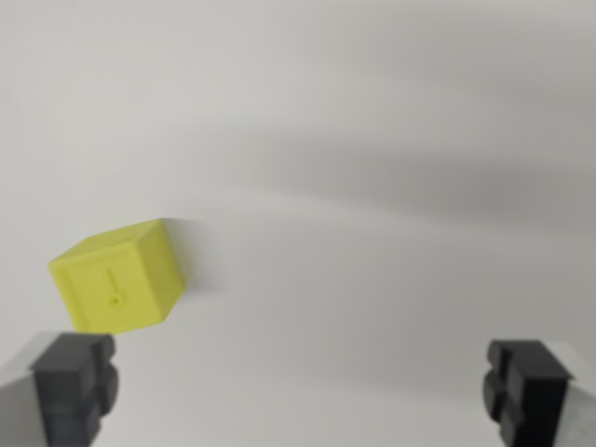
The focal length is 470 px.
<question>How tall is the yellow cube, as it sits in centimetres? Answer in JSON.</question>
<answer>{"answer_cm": 5.1}</answer>
